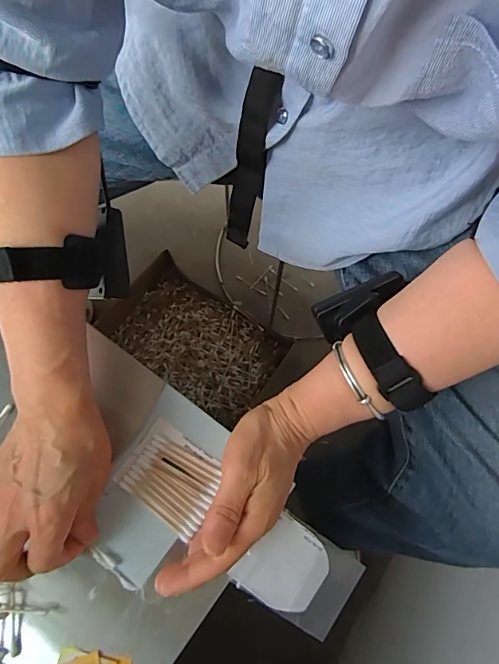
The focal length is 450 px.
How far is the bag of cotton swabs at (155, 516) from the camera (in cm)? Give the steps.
Endpoints: (195, 445), (101, 567)
Actual size ≈ 12.3 cm
Apparent size = √((195 - 101)² + (567 - 445)²) = 154 px
Depth = focal length × actual size / apparent size = 450 × 12.3 / 154 = 35.9 cm
